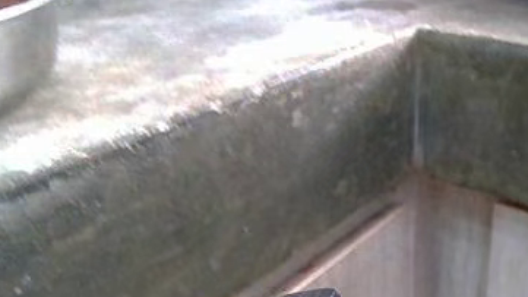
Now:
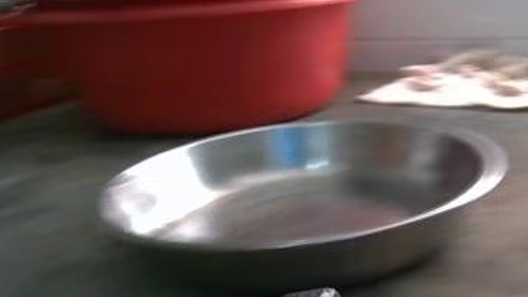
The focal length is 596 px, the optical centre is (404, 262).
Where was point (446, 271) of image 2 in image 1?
out of view
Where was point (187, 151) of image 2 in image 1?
out of view
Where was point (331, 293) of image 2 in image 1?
on the gripper
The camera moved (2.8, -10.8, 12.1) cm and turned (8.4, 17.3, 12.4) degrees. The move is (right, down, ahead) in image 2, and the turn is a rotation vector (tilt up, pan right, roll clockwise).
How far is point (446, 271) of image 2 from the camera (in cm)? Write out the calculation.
Same point in image 1: out of view, so can't triangulate
Depth by eye ≈ 23.4 cm
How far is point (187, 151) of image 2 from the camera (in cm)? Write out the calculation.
Same point in image 1: out of view, so can't triangulate
Depth by eye ≈ 29.2 cm
